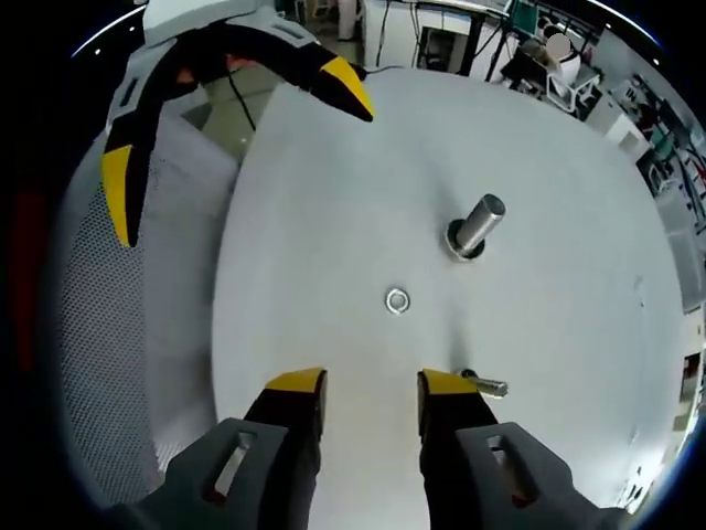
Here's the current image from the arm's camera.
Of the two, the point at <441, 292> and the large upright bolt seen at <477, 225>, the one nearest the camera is the large upright bolt seen at <477, 225>.
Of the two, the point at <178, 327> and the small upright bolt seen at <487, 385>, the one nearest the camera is the small upright bolt seen at <487, 385>.
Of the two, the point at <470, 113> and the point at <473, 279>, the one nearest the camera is the point at <473, 279>.
